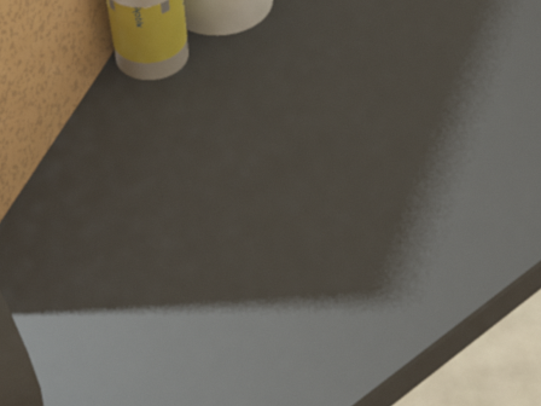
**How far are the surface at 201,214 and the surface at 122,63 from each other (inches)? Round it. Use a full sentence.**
As the crow flies, the surface at 201,214 to the surface at 122,63 is 6 inches.

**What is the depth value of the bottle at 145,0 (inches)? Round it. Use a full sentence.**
The bottle at 145,0 is at a depth of 31 inches.

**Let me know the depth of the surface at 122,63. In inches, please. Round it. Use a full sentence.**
The scene depth at the surface at 122,63 is 32 inches.

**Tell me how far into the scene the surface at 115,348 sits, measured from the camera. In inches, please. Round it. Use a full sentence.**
The distance from the camera to the surface at 115,348 is 27 inches.

